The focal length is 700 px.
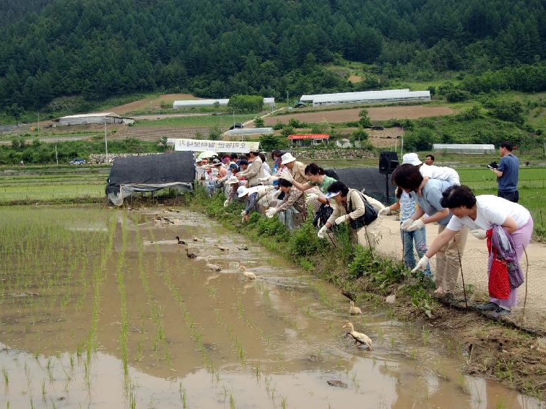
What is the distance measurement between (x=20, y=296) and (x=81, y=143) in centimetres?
5070

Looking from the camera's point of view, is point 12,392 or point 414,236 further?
point 414,236

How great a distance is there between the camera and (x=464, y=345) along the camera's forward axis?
6.19 m

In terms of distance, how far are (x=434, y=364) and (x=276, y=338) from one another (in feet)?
5.06

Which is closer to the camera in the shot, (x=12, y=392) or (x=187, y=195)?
(x=12, y=392)

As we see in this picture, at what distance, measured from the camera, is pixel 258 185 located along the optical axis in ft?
47.4

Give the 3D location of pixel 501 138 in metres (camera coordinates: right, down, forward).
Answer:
(17.29, -4.97, 53.39)

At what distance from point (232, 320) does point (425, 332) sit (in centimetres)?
195

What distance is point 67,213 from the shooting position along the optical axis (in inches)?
743

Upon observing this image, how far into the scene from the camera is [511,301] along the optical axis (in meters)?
6.40

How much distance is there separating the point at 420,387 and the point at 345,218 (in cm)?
375

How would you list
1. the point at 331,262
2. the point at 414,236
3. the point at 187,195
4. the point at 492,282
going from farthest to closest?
the point at 187,195 > the point at 331,262 > the point at 414,236 > the point at 492,282

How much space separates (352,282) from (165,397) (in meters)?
3.92

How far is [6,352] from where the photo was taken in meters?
6.27

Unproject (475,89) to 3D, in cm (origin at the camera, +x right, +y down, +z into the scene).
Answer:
(2126, -1213, 7405)

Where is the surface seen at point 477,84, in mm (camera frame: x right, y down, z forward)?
(21580, -12761, 74616)

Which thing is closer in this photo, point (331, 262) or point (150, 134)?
point (331, 262)

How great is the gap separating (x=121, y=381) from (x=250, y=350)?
1217 millimetres

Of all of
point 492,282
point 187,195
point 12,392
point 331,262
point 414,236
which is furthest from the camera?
point 187,195

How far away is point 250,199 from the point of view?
47.0 ft

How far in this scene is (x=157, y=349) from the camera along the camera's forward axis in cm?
627

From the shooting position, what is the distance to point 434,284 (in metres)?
7.54

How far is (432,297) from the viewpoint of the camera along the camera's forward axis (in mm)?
7184
